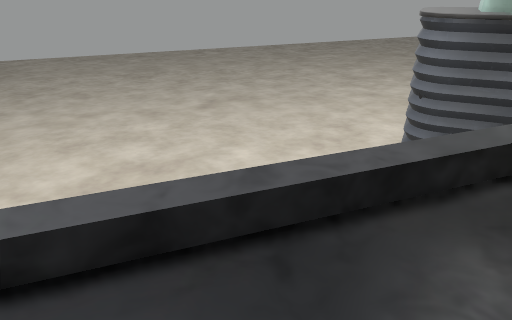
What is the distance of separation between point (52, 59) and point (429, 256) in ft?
22.870

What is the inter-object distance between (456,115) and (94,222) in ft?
3.118

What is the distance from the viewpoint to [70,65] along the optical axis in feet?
19.136

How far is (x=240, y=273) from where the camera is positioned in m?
0.385

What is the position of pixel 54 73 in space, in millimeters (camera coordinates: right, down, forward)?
(-2598, -1115, 5300)

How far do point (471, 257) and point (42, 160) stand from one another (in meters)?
2.746

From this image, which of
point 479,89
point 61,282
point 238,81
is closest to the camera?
point 61,282

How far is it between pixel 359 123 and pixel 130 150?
1.782 meters

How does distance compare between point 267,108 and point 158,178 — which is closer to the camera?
point 158,178

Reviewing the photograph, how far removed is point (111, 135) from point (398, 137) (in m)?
2.127

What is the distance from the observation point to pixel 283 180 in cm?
45.3

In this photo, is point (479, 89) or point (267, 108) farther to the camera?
point (267, 108)

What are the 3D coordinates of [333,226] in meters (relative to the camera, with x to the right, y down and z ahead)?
(0.086, 0.074, 0.459)

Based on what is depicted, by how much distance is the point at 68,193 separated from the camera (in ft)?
7.285

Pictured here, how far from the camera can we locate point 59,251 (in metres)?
0.373

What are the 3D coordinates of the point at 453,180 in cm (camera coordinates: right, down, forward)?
(25.9, 2.7, 53.8)

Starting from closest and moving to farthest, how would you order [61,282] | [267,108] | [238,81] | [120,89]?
[61,282] → [267,108] → [120,89] → [238,81]

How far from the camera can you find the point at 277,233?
17.57 inches

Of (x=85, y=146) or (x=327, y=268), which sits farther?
(x=85, y=146)

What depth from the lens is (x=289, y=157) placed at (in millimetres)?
2669

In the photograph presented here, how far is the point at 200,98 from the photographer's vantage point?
4.082 meters

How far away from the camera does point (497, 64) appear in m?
0.963

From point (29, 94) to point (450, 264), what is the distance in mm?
4699
